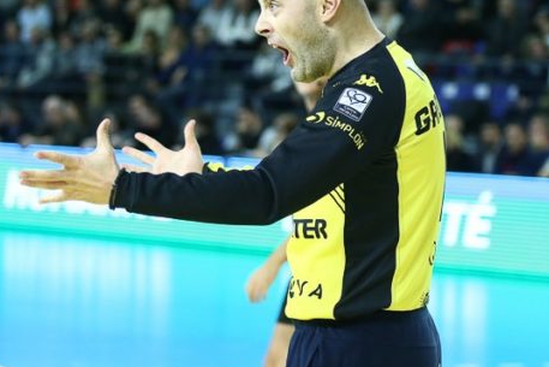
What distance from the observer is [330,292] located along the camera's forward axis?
336cm

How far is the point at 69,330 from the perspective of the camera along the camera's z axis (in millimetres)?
9927

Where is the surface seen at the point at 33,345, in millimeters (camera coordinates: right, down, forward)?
(-1657, 1113, 9307)

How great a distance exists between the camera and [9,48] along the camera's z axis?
811 inches

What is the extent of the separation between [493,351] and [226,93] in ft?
30.1

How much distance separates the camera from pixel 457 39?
1646 centimetres

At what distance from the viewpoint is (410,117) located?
3313 millimetres

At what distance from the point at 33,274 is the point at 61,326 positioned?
9.27 ft

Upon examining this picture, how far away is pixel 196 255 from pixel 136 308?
3.76 metres

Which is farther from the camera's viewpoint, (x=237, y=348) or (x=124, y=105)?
(x=124, y=105)

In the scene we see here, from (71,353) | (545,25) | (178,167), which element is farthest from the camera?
(545,25)

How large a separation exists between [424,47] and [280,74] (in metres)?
2.10

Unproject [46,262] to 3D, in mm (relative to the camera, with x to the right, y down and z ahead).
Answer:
(-2309, 802, 13708)

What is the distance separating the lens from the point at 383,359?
3.37 meters

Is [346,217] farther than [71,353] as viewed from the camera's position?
No

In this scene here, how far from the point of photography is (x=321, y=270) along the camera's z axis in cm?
338

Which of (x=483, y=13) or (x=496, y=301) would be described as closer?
(x=496, y=301)

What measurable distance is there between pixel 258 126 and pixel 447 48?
251 cm

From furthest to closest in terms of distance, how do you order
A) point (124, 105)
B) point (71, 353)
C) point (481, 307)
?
point (124, 105), point (481, 307), point (71, 353)

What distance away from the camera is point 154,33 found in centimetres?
1866

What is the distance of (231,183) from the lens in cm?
302

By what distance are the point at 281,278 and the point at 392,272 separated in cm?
965

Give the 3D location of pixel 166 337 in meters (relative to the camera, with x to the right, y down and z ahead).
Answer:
(-0.78, 1.11, 9.75)
